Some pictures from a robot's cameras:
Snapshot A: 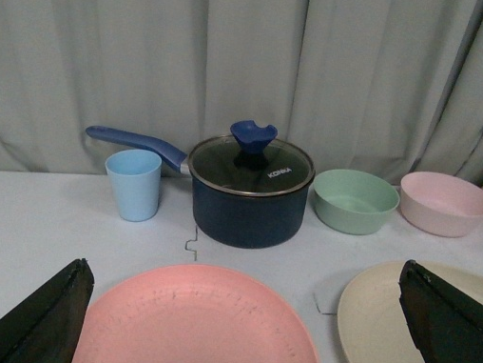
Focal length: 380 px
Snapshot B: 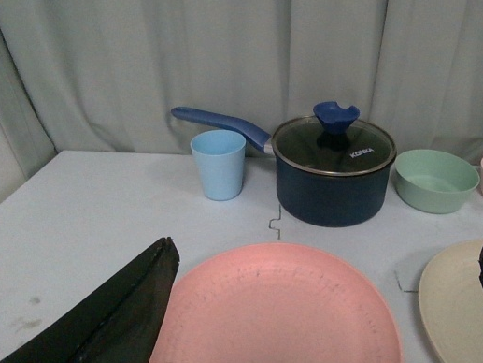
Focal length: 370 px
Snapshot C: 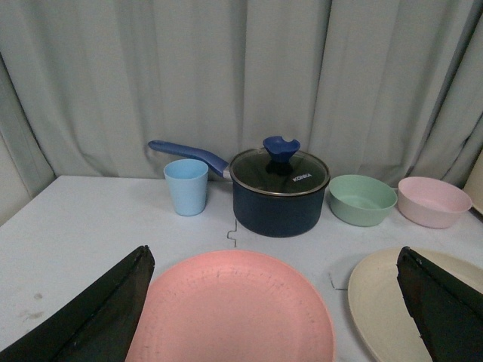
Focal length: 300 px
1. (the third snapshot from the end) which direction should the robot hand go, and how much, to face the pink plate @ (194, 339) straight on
Move 1.7 centimetres left and 25.4 centimetres down to align with the pink plate @ (194, 339).
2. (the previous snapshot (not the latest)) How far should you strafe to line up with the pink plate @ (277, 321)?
Best guess: 1.7 centimetres left.
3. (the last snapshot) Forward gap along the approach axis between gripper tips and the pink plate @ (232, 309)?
Looks like 17.1 centimetres.
